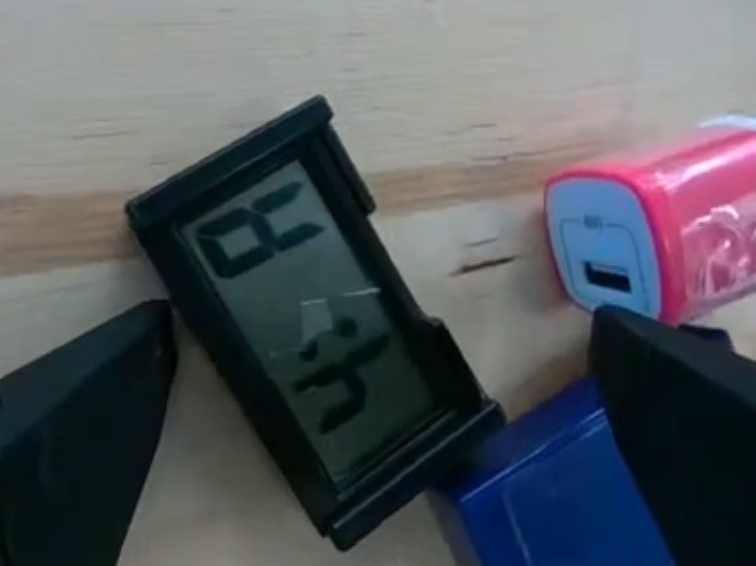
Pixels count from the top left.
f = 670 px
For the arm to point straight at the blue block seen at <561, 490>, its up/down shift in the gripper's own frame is 2.0 cm down.
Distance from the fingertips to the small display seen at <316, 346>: 1.3 cm.
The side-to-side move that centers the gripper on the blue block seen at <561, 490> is 2.9 cm right.
